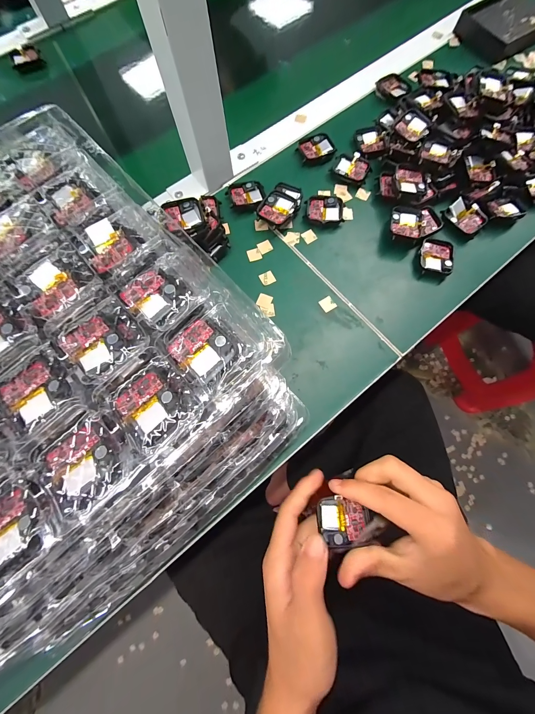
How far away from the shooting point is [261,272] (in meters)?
0.319

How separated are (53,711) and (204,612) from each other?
848 millimetres

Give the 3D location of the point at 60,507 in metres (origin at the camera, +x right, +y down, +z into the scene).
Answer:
(-0.113, 0.082, 0.150)

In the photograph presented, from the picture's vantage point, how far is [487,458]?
0.946m

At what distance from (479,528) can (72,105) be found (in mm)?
1514

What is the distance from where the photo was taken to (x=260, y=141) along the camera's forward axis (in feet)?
1.222

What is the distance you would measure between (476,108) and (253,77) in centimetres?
100.3

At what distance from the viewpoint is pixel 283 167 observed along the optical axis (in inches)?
14.21

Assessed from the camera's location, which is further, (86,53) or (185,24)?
(86,53)

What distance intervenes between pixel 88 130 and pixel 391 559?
882 mm

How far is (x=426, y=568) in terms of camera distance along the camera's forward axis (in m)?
0.204

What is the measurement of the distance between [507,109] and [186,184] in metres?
0.395

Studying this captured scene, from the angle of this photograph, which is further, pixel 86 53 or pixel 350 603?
pixel 86 53

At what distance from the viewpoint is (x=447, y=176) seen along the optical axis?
322 mm

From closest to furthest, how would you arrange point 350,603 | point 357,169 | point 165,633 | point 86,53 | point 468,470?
point 350,603, point 357,169, point 86,53, point 165,633, point 468,470

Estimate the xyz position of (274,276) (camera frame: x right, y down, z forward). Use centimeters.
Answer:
(0.8, -9.2, 31.6)

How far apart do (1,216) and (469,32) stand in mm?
650

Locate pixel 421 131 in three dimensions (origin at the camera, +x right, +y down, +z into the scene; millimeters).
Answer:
(186, -271, 332)

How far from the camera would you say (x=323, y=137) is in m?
0.361

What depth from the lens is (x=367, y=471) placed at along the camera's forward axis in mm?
238

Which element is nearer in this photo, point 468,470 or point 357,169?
point 357,169

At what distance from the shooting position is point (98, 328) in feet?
0.626

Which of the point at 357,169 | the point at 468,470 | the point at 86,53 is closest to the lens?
the point at 357,169
